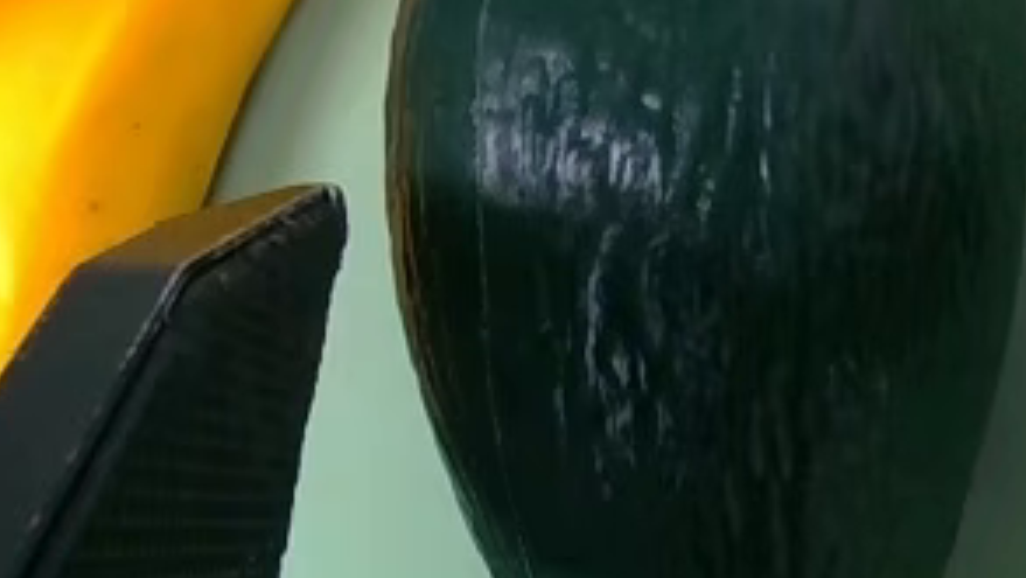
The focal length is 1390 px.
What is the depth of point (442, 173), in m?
0.10
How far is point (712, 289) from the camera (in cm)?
8.8
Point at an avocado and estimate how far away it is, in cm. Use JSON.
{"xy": [709, 250], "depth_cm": 8.8}
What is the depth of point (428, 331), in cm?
9.9
